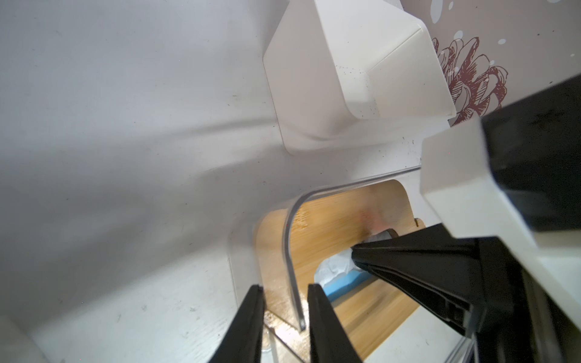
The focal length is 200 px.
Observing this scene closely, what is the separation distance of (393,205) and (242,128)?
161mm

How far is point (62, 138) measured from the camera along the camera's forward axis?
0.14 m

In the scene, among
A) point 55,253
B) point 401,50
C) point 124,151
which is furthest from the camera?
point 401,50

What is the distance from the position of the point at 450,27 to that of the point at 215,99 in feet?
2.03

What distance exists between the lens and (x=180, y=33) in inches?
7.76

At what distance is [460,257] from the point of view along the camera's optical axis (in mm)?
115

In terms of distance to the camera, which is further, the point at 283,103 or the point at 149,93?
the point at 283,103

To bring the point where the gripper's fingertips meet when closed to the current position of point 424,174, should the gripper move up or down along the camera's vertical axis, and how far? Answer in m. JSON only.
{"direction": "up", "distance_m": 0.051}

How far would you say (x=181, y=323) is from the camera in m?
0.15

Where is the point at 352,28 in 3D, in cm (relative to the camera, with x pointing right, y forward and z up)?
(7.9, 24.4, 16.8)

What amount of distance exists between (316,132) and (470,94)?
0.55 metres

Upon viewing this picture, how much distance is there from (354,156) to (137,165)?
247mm

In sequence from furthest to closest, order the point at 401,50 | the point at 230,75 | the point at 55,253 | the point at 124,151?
the point at 401,50, the point at 230,75, the point at 124,151, the point at 55,253

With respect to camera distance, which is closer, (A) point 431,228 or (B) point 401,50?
(A) point 431,228

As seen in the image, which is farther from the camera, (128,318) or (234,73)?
(234,73)

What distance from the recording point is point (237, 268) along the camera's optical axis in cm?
17.0

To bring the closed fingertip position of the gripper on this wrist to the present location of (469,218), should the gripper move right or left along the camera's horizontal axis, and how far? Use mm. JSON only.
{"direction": "right", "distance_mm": 58}

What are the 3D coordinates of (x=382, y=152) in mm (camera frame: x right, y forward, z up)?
(151, 324, 37)

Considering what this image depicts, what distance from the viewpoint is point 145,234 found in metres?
0.15

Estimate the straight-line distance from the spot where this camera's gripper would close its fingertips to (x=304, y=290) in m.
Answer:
0.04

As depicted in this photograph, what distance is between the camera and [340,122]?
160 mm

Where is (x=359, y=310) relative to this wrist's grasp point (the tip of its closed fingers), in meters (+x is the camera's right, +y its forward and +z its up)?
(0.052, 0.051, -0.039)

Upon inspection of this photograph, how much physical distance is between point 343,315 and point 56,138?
0.22 metres

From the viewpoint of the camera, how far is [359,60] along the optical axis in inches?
12.37

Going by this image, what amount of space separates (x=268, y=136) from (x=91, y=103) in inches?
5.68

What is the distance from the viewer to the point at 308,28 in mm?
166

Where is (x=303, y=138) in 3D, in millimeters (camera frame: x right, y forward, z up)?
(16, 200, 35)
